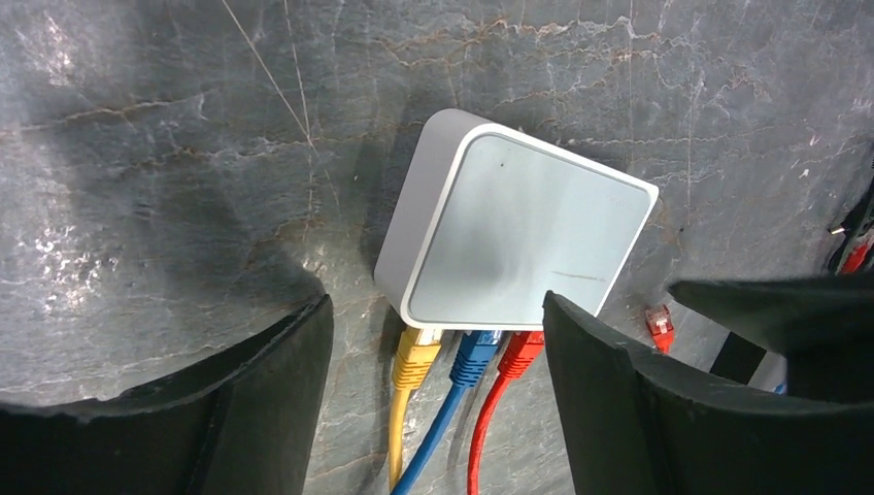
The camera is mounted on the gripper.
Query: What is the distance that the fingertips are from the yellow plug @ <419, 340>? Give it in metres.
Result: The fingertips are 0.020 metres from the yellow plug @ <419, 340>.
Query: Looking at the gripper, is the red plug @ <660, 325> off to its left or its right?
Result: Right, I think.
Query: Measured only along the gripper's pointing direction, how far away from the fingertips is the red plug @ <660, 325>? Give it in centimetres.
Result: The red plug @ <660, 325> is 5.3 centimetres ahead.
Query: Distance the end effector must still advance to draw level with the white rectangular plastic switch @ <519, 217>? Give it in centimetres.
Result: 2.1 centimetres forward.
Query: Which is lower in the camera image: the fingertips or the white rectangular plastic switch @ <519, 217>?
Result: The fingertips are lower in the camera image.
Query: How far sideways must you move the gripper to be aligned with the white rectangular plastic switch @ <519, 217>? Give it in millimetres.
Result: About 27 millimetres right.
